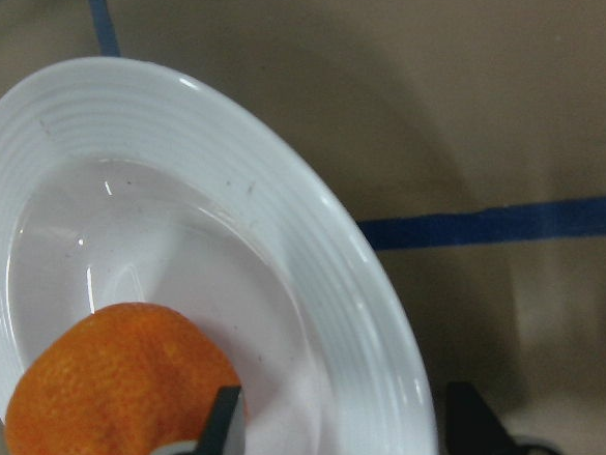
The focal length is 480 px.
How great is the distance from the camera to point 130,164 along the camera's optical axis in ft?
0.520

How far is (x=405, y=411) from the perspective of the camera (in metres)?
0.121

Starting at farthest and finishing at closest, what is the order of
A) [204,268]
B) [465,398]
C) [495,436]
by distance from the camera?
[204,268]
[465,398]
[495,436]

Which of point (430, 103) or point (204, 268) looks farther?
point (204, 268)

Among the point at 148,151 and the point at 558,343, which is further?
the point at 148,151

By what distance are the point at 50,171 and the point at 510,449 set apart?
17.3 centimetres

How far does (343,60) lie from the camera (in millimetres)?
139

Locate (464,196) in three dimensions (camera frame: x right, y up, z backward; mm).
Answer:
(44, 8, -131)

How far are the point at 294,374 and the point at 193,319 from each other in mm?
49

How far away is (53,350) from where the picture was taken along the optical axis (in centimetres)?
15.4

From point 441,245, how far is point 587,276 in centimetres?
3.7

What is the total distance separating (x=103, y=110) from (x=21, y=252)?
9.2 centimetres

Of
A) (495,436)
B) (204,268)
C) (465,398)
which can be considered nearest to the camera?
(495,436)

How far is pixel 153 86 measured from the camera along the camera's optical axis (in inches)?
5.39

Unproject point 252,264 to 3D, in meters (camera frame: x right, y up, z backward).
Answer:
(-0.017, -0.013, -0.161)

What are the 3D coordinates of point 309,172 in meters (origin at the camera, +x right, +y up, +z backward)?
(0.002, 0.013, -0.117)

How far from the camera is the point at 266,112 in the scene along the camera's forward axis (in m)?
0.156

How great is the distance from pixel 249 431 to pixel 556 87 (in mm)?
160

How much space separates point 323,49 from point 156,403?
0.374 ft

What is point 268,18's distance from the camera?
0.485ft

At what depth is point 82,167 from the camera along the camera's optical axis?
6.71 inches

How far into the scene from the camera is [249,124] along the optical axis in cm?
12.3

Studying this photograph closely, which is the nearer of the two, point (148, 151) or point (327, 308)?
point (327, 308)
